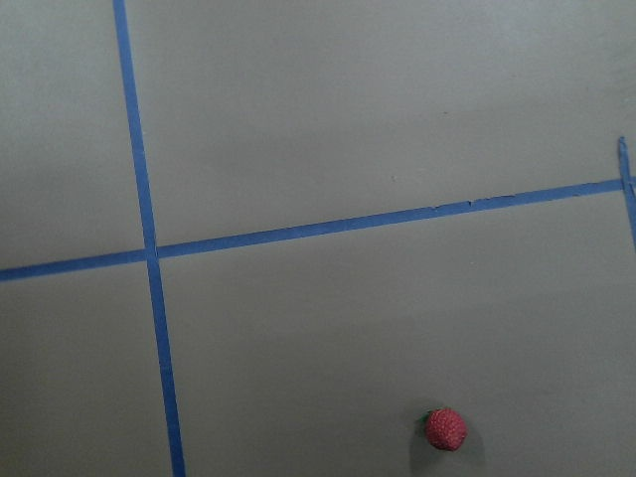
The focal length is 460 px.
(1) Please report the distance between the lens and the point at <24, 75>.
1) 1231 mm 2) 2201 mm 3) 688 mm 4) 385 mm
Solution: 4) 385 mm
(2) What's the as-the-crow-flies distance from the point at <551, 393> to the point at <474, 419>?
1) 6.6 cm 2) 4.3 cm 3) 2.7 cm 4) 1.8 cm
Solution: 1) 6.6 cm
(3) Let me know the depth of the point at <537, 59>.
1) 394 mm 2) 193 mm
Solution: 1) 394 mm
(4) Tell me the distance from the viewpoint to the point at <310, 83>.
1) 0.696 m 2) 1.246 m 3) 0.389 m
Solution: 3) 0.389 m
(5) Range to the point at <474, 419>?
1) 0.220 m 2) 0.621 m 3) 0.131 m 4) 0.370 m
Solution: 4) 0.370 m
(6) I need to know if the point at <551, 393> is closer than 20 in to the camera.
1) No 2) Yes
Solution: 2) Yes
